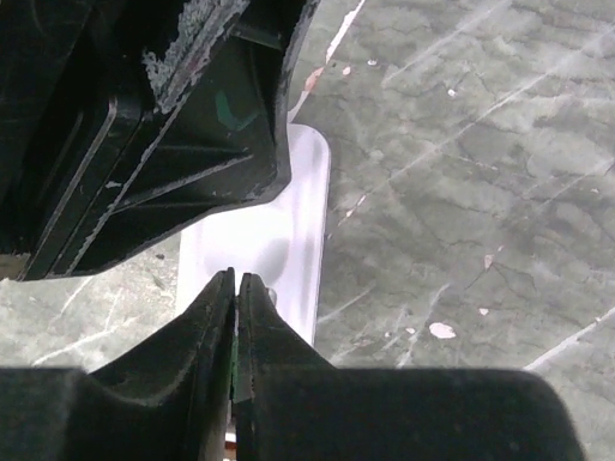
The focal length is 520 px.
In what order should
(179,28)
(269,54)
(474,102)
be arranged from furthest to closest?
(474,102)
(269,54)
(179,28)

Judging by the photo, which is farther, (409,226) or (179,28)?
(409,226)

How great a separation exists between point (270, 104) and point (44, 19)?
5.9 centimetres

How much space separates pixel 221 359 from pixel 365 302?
99 millimetres

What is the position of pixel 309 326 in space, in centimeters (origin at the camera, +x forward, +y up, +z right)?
(18.7, -3.4, 0.0)

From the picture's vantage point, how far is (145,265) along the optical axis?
0.196 m

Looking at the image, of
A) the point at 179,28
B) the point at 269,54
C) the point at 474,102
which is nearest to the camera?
the point at 179,28

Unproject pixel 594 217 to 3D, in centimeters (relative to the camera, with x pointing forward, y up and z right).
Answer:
(17.9, 0.4, 9.3)

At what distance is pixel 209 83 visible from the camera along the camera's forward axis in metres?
0.099

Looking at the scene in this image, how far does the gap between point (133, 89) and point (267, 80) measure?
34 millimetres

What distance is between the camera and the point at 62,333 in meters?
0.201

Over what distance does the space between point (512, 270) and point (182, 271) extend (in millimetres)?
116

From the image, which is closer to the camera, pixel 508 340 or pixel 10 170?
pixel 10 170

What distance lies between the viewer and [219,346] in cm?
9.6

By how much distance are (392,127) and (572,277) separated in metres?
0.077

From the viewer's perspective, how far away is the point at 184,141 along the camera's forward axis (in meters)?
0.110

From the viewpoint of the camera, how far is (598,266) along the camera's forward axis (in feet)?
0.590

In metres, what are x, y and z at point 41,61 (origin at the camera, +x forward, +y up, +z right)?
(0.061, 0.021, -0.033)

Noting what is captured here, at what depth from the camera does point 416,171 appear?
0.603 feet

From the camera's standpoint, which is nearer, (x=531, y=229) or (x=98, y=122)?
(x=98, y=122)

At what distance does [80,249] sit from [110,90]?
0.038 m

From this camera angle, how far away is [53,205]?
0.082m

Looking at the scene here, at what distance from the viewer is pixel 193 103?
10.2 centimetres
